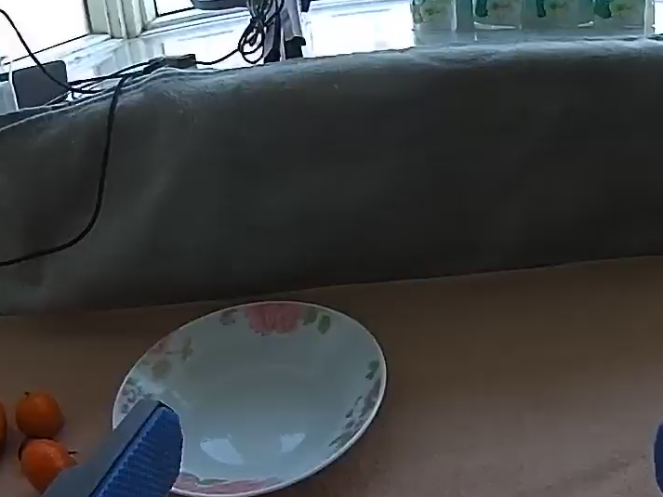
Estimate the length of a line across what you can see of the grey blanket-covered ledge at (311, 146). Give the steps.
True size ≈ 17.5 cm
Opposite edges: (305, 59), (322, 286)
Size in the image = √((322 − 305)² + (286 − 59)²) = 228 px
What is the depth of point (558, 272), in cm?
45.4
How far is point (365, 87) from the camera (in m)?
0.380
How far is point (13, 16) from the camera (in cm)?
74.3
